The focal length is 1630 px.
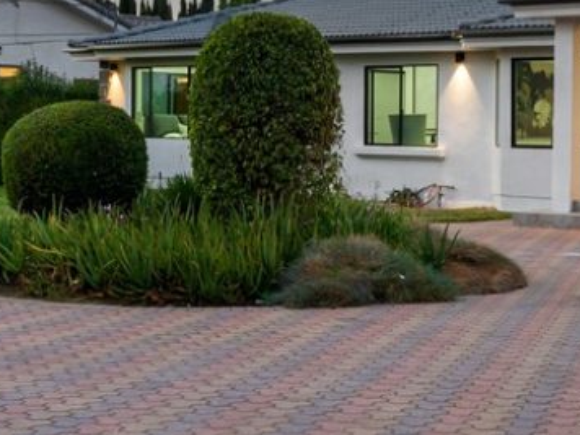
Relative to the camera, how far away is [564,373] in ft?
27.3

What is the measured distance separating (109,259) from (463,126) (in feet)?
36.9

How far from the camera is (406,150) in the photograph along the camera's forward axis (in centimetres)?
2283

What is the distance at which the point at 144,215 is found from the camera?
13027 mm

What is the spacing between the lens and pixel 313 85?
43.0 feet

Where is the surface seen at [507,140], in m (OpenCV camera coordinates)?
(2.84, -1.00, 20.96)

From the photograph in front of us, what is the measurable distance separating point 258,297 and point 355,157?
12.2 metres

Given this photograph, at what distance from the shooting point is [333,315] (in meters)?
10.7

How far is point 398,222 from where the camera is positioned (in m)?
13.1

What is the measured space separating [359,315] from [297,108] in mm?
2808

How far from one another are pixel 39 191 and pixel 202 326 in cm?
529

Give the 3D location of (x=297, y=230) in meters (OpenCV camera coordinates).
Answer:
(0.08, 0.09, 12.45)

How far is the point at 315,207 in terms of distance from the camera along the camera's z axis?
42.7 feet

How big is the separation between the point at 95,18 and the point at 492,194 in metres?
18.4

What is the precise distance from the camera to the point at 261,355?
8930mm

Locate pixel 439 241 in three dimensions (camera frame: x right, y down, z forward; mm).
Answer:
(1183, 186, 12741)

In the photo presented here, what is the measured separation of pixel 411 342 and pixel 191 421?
2625mm

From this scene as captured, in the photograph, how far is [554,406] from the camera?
7.38m
